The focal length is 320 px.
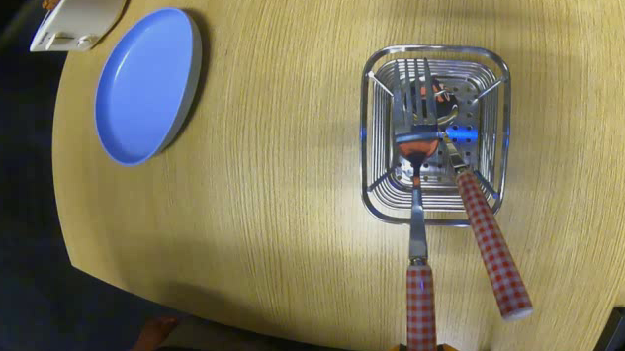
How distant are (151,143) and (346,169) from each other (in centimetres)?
24.6

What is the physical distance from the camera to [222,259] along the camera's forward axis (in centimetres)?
34.8

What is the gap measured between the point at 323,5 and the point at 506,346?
0.415 m

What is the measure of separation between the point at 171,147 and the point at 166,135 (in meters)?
0.036

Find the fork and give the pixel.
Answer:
(490,241)

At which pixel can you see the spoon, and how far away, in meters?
(420, 315), 0.114 meters

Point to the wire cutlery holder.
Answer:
(435,133)

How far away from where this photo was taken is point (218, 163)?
0.329 meters

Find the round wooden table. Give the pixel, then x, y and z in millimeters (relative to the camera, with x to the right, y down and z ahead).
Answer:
(602, 177), at (227, -8, 183)

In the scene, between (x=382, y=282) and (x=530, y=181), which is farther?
(x=382, y=282)

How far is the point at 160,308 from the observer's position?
42.8 cm

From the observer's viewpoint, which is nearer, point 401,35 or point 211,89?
point 401,35

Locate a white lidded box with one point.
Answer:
[88, 1]

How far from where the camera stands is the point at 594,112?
18.2 cm

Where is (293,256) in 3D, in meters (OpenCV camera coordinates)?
(-0.021, 0.088, 0.308)

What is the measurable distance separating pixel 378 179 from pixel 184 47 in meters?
0.280

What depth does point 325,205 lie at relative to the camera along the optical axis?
28.5 centimetres

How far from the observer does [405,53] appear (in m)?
0.241

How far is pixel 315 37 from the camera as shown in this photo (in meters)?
0.271

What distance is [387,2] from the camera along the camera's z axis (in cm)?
24.2

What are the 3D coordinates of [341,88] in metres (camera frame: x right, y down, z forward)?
(0.020, -0.084, 0.267)

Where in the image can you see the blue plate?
(145, 86)
